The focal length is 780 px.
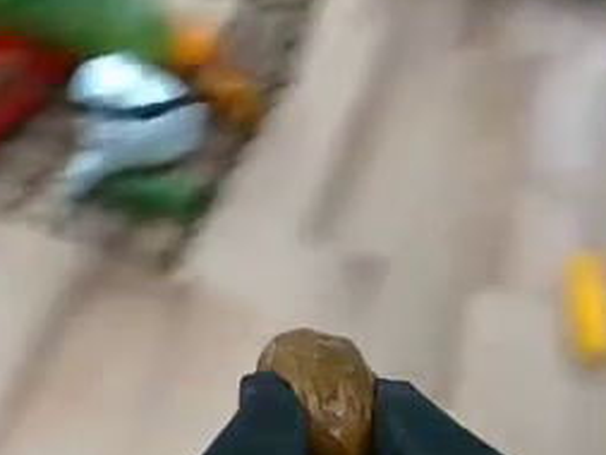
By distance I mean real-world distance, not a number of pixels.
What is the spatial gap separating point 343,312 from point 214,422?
8.0cm

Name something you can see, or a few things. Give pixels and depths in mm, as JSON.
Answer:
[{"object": "brown nugget", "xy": [319, 403], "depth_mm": 97}]

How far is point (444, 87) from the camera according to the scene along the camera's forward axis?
467mm

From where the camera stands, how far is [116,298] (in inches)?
13.71

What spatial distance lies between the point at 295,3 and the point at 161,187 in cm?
19.2

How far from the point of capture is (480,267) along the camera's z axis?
378 mm

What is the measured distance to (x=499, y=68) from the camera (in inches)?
19.03

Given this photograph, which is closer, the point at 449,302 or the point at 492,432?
the point at 492,432

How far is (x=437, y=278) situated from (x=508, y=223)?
55 millimetres

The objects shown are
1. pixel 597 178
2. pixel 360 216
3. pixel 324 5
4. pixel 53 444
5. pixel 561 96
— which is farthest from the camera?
pixel 324 5

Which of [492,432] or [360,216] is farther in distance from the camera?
[360,216]

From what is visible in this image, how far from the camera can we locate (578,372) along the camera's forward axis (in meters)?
0.342

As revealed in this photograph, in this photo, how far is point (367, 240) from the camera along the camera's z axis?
38.3 centimetres

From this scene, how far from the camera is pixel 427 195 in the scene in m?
0.406

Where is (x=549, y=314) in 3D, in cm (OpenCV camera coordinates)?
(11.3, 4.1, 36.1)

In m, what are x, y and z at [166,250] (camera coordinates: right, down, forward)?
(-0.066, 0.011, 0.369)

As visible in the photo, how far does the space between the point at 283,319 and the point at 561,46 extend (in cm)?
27.8

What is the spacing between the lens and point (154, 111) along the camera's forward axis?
0.367 m
